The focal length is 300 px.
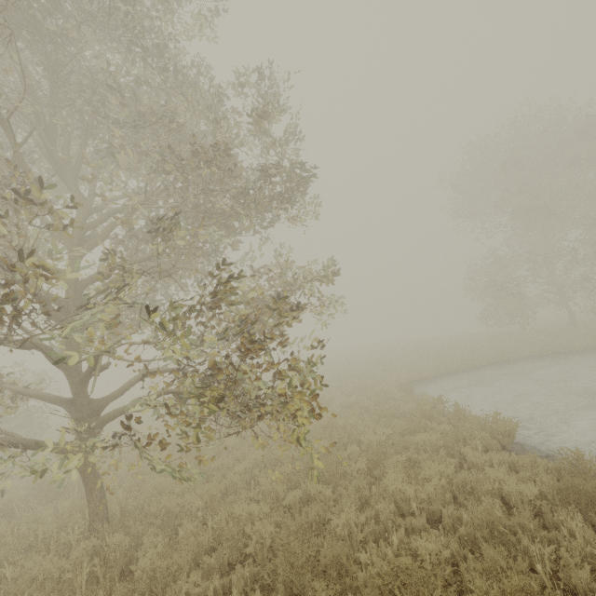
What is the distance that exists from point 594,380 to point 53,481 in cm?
1695

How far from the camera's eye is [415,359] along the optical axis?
70.4 ft

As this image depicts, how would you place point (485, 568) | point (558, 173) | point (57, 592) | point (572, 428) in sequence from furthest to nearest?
point (558, 173)
point (572, 428)
point (57, 592)
point (485, 568)

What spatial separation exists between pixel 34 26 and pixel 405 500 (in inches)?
478

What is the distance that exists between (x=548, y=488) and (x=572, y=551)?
1395 millimetres

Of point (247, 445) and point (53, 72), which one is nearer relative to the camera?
point (53, 72)

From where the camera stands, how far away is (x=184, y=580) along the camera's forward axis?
4469mm

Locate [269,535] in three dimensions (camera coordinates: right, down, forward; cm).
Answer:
(-47, 391, 492)

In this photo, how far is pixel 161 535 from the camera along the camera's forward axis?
19.0ft

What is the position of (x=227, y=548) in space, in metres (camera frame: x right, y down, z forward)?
(-1.20, 4.27, 5.09)

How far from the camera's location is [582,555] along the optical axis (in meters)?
3.79

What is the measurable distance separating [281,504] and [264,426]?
5516 millimetres

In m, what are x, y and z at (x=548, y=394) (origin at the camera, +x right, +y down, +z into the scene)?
(9.40, 3.62, 11.20)

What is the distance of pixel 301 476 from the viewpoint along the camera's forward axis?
22.4ft

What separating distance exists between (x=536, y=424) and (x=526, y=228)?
712 inches

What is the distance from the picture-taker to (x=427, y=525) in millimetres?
4789

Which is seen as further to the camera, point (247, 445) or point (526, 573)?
point (247, 445)

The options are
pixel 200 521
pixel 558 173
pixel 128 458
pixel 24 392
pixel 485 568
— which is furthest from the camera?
pixel 558 173

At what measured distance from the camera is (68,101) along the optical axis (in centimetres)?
735

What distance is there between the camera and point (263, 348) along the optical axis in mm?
4094

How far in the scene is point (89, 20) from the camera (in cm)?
629

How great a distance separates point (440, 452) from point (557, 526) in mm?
2601
